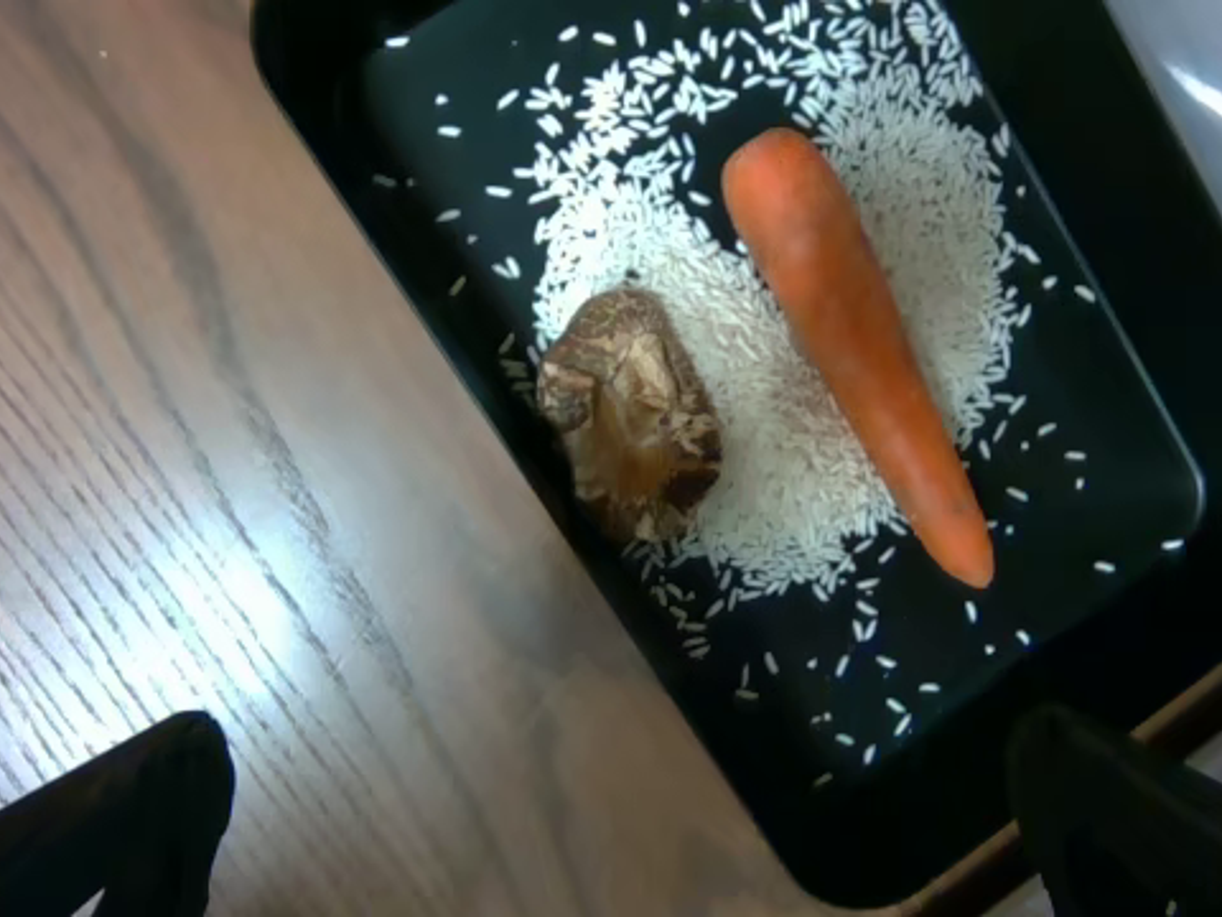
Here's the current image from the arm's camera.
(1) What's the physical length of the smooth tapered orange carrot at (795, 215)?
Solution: Approx. 13.5 cm.
